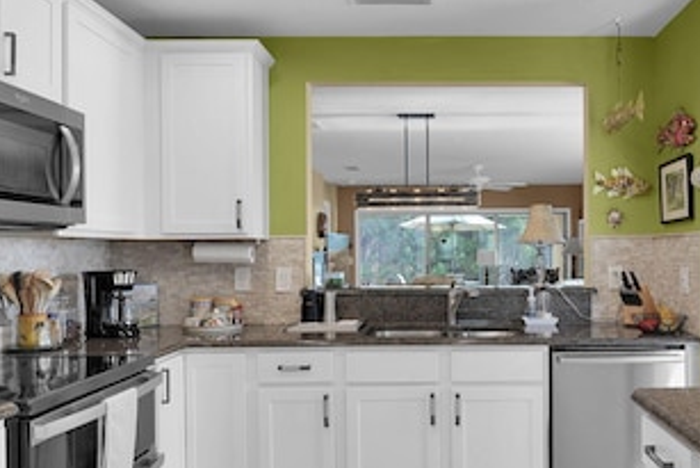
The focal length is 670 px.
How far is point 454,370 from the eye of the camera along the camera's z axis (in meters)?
2.84

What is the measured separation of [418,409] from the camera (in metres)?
2.86

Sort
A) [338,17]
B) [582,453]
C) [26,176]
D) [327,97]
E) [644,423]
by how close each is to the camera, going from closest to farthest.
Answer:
[644,423]
[26,176]
[582,453]
[338,17]
[327,97]

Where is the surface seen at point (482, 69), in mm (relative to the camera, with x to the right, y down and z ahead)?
(702, -848, 3414)

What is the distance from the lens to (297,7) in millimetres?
3137

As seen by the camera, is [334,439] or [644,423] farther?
[334,439]

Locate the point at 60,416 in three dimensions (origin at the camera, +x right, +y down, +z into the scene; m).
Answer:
(-0.76, 0.50, 1.93)

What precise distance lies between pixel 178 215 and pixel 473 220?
7.84 metres

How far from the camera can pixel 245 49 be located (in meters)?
3.28

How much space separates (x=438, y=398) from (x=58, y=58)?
1.98 m

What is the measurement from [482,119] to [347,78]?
2782mm

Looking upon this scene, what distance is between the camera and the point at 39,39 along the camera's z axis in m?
2.54

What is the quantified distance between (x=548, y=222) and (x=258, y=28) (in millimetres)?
1872

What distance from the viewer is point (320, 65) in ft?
11.6

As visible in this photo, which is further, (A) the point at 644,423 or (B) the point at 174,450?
(B) the point at 174,450

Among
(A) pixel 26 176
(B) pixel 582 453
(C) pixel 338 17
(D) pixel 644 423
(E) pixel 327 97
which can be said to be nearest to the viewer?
(D) pixel 644 423

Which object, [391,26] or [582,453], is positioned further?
[391,26]

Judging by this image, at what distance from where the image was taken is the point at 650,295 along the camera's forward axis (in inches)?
121

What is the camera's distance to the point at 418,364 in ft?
9.38

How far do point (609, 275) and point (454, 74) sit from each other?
1.32 metres

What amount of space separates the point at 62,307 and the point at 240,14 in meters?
1.56

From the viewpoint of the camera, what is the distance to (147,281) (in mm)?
3614

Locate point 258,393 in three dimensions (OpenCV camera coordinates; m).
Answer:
(-0.37, 0.70, 2.96)
